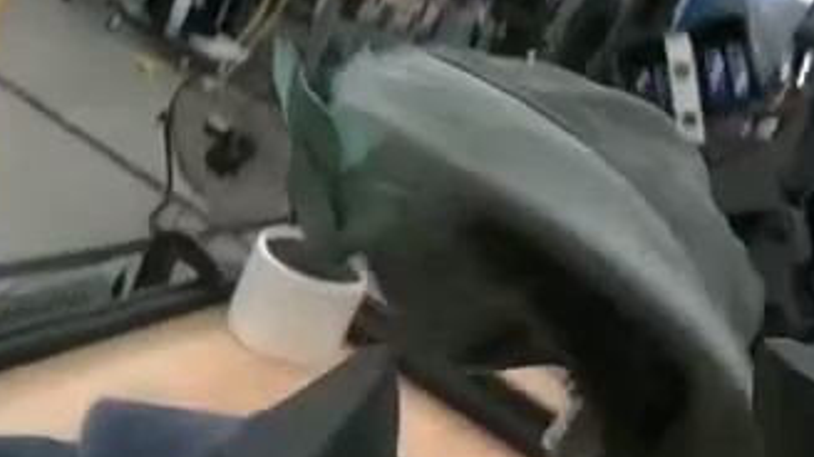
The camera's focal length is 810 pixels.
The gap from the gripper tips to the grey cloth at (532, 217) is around 0.03 meters.
